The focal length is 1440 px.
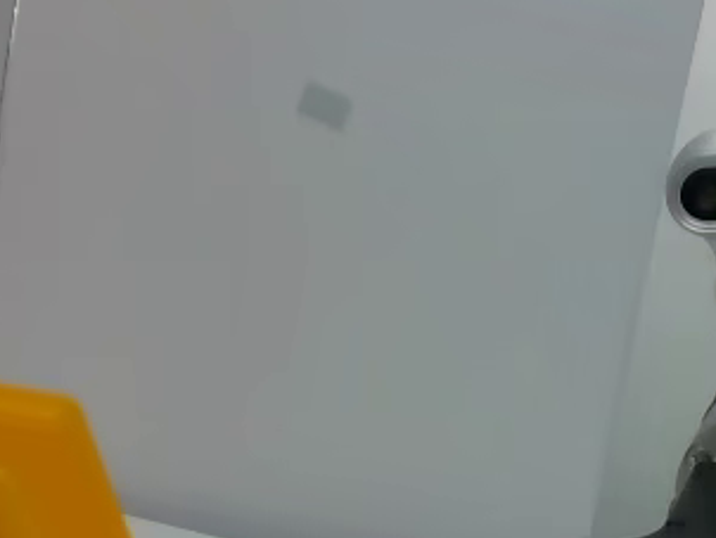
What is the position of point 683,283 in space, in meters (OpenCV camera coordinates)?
(0.561, 0.025, 2.502)

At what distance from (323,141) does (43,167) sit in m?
0.176

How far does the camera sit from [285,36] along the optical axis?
2.861ft

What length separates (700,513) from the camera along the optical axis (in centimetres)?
43.9

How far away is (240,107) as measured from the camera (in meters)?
0.878

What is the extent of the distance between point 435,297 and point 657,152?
0.153 meters

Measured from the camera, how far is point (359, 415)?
0.870m

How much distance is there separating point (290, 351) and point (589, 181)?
20.4 cm

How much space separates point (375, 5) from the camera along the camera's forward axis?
33.96 inches

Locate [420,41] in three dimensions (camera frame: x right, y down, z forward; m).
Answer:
(0.037, -0.133, 0.859)

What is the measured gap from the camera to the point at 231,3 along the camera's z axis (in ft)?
2.877

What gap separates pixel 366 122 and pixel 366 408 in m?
0.172

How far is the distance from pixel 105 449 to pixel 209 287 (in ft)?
0.401

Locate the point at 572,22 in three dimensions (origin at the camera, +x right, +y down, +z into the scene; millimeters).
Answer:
(123, -141, 845)

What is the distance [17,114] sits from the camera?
0.901 m

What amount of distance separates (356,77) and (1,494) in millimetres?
509

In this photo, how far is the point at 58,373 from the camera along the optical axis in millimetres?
901

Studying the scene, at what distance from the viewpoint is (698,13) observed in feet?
2.740
